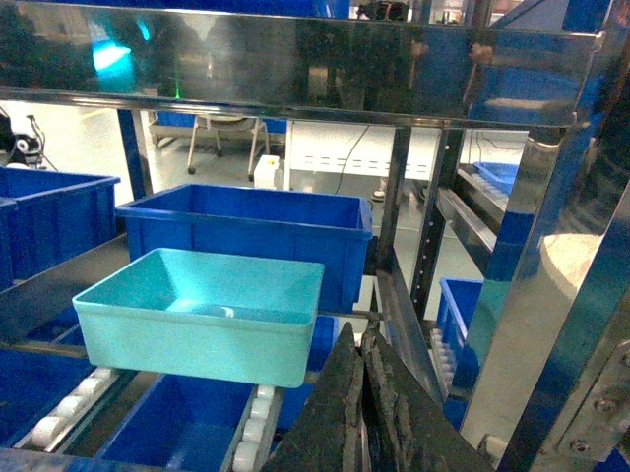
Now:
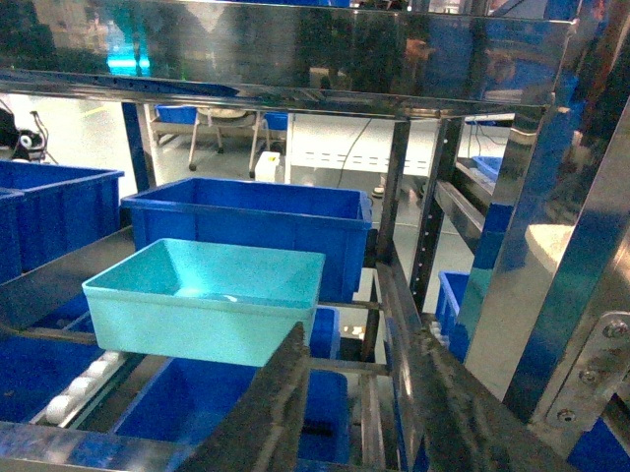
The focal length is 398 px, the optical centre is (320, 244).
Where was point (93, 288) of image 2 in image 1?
[83, 303]
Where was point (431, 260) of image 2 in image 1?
[432, 267]
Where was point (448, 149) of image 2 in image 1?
[449, 156]
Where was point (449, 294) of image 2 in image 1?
[450, 301]
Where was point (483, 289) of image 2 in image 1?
[494, 319]
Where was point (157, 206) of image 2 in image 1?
[151, 214]
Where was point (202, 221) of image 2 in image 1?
[198, 230]
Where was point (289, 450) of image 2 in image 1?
on the gripper
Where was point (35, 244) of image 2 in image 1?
[28, 253]
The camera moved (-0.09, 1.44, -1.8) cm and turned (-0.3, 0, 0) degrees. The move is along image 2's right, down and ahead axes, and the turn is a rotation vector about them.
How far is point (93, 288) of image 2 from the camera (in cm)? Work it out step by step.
Match in image 1: (83, 303)
Lens distortion: small
With the camera's turn undone = (83, 303) rotated by (0.3, 0, 0) degrees = (83, 301)
Parallax in y = 301 - 288 = 13 px
Pixels from centre = 301 - 244 = 57 px
Depth = (focal length * move down - pixels from centre * move ahead) / parallax = (398 * 1.44 - 57 * (-1.8)) / 13 = (573.12 - (-102.6)) / 13 = 675.72 / 13 = 52.0 cm
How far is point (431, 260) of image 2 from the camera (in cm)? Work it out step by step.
Match in image 1: (432, 267)
Lens distortion: small
With the camera's turn undone = (432, 267) rotated by (0.3, 0, 0) degrees = (432, 265)
Parallax in y = 265 - 260 = 5 px, too small to triangulate
Depth by eye: about 101.5 cm
